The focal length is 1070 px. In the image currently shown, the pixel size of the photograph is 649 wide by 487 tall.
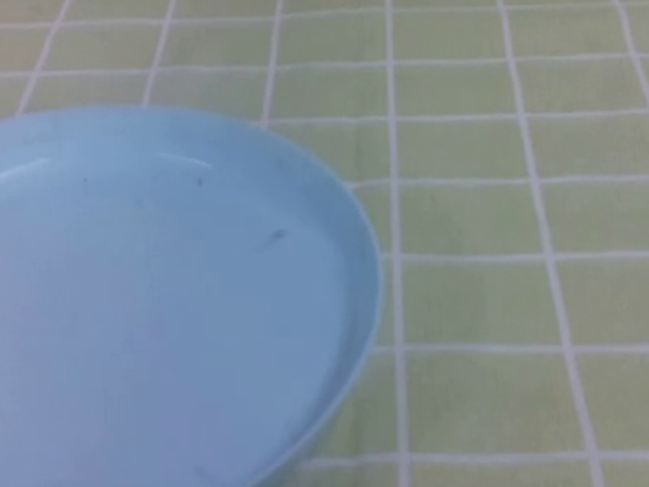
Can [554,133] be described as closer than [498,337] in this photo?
No

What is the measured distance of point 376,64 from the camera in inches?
18.68

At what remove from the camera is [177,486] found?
290mm

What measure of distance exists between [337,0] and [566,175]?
17.9cm

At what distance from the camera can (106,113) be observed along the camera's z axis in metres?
0.411

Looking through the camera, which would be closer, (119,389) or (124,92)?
(119,389)

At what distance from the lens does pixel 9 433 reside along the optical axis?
309 mm

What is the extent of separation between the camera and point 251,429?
304 mm

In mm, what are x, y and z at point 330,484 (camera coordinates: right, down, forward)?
(2, 66, 291)

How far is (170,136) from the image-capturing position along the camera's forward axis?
0.406m

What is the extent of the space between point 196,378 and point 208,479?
39mm

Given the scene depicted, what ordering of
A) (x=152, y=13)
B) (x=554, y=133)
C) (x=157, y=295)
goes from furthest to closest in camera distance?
(x=152, y=13)
(x=554, y=133)
(x=157, y=295)

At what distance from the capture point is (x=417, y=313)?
1.127ft

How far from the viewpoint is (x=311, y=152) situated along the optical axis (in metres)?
0.421

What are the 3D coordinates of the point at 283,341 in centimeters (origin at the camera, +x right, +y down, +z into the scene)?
(-1.3, 3.0, 33.1)

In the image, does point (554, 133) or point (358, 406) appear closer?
point (358, 406)

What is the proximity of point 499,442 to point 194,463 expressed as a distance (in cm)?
8.5

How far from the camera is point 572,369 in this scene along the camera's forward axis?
1.049ft

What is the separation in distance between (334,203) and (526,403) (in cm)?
9.9

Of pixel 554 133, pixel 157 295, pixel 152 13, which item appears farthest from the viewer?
pixel 152 13

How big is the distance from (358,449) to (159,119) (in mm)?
167

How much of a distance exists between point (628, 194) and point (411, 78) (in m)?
0.118

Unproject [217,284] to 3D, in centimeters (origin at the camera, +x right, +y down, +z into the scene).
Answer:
(-3.5, 1.4, 35.5)
